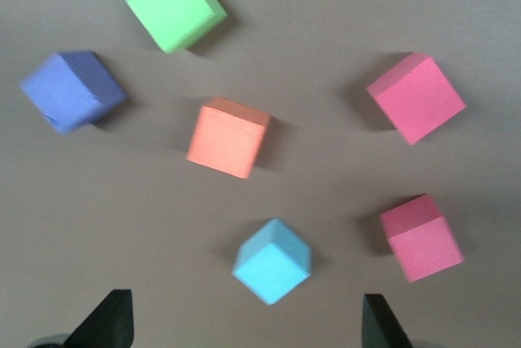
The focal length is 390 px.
I'm curious, is the red block at 230,127 narrower than 1.2 inches?
(A) No
(B) Yes
-> (A)
left or right: which way must the purple block at 73,89 shift to be centred horizontally in the frame?
(A) left
(B) right
-> (B)
To reach the red block at 230,127, which way would the purple block at 73,89 need to slide across the image, right or left?
(A) right
(B) left
-> (A)
Direction check: does moving the purple block at 73,89 to the green block at 174,4 mean going left or right in the image?
(A) right
(B) left
-> (A)
